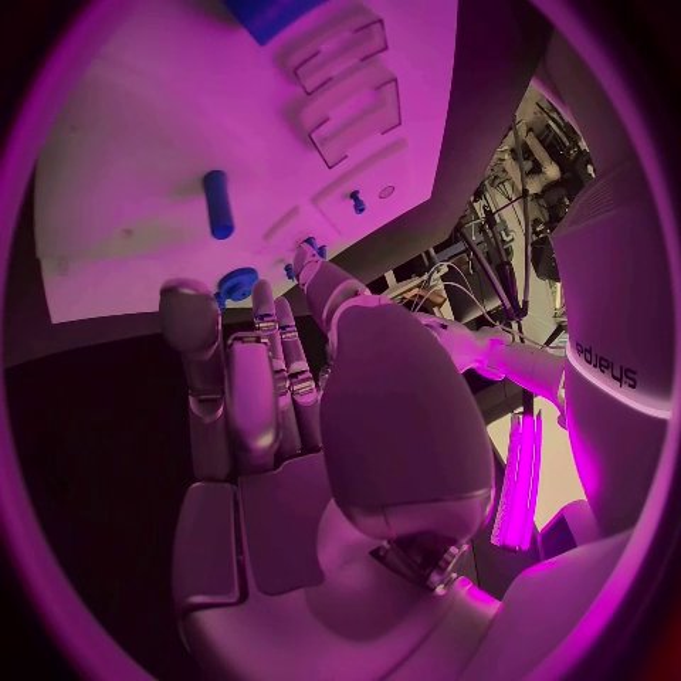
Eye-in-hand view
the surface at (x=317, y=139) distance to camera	10cm
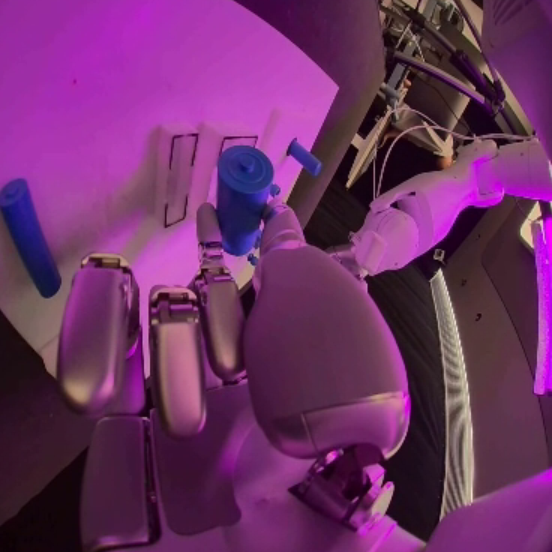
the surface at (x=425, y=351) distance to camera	161cm
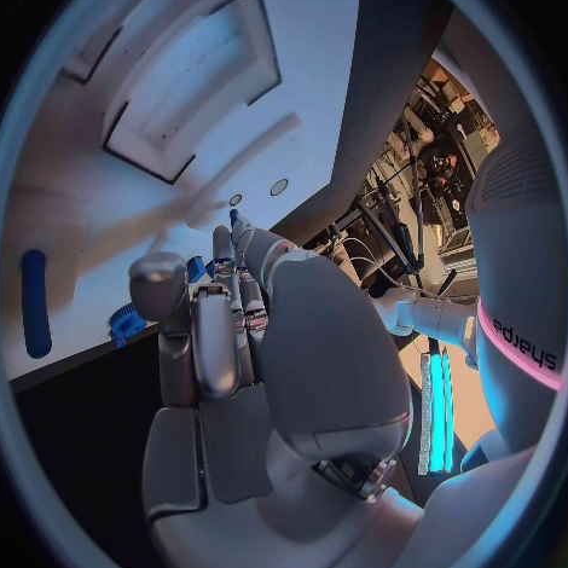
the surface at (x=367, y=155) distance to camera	24cm
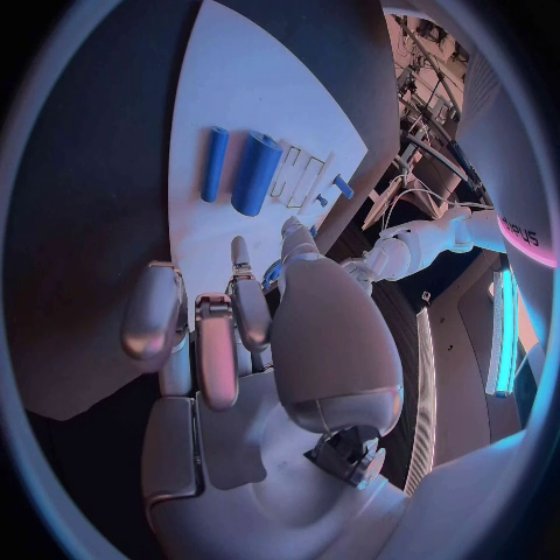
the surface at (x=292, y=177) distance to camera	18cm
